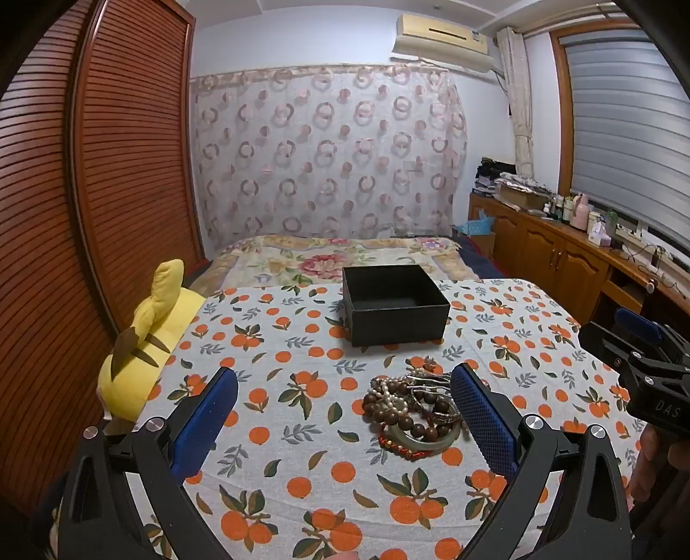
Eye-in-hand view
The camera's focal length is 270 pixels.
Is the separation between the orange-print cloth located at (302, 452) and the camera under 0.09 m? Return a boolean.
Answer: false
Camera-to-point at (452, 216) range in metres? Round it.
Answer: 2.2
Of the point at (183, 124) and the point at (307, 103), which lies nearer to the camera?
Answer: point at (183, 124)
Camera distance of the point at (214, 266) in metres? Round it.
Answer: 1.2
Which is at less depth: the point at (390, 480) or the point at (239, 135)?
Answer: point at (390, 480)
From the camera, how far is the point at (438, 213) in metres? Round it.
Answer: 2.2
